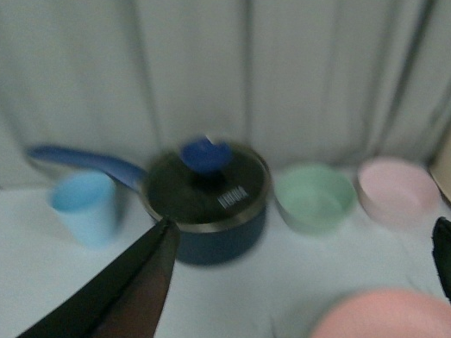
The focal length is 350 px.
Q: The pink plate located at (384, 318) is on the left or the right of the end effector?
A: right
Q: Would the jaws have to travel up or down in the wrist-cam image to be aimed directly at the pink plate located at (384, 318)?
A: down
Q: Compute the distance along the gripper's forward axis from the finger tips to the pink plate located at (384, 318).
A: about 6.0 inches
